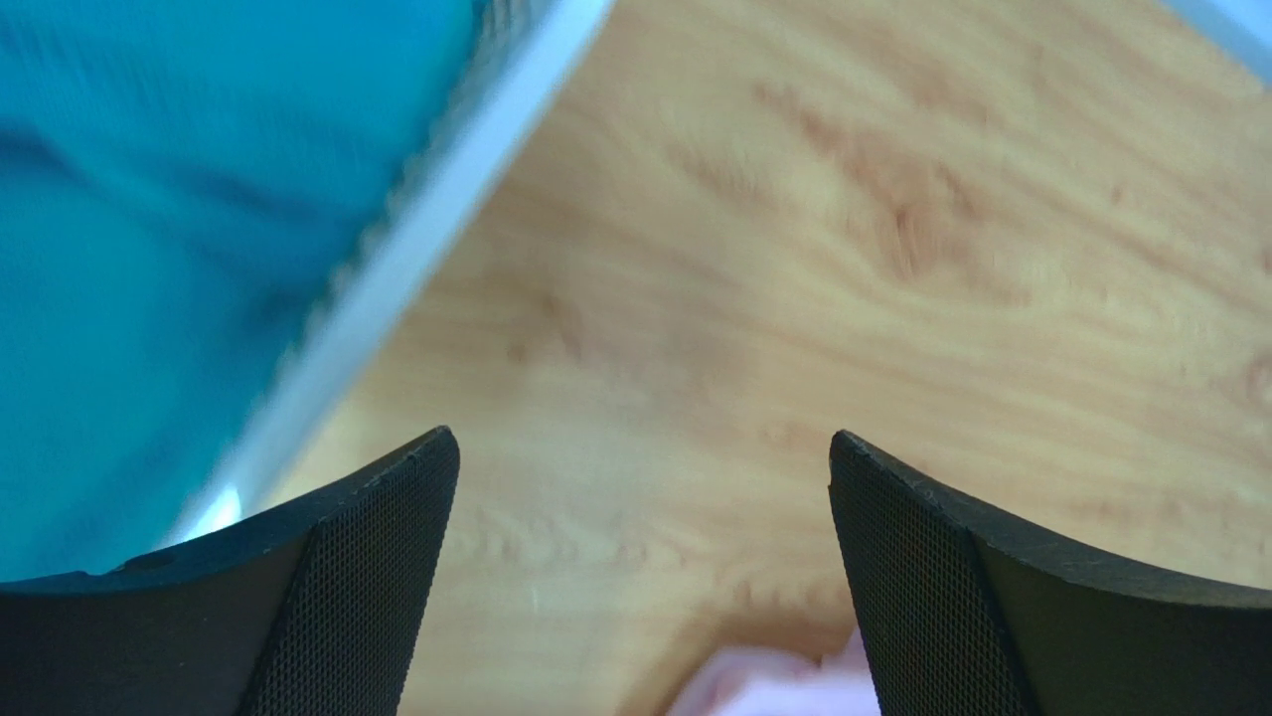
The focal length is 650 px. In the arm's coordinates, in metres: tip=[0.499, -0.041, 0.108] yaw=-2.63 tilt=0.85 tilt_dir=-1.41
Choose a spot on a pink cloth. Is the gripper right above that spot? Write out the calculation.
Pink cloth: at (757, 682)
Spot straight below the gripper: (549, 393)
Offset right in the picture ≈ 0.096 m
Offset up in the picture ≈ -0.135 m
Picture right, in the arm's axes = (cos(yaw), sin(yaw)) = (cos(-2.63), sin(-2.63)) = (-0.872, -0.490)
Picture up, in the arm's axes = (-sin(yaw), cos(yaw)) = (0.490, -0.872)
Move = offset right * picture right + offset up * picture up = 0.096 * (-0.872, -0.490) + (-0.135) * (0.490, -0.872) = (-0.150, 0.071) m
New position = tip + move = (0.499, -0.041) + (-0.150, 0.071) = (0.349, 0.030) m
Length of the move = sqrt((-0.150)^2 + 0.071^2) = 0.166 m
Lined up (within 0.02 m)? 0.166 >= 0.02, so no
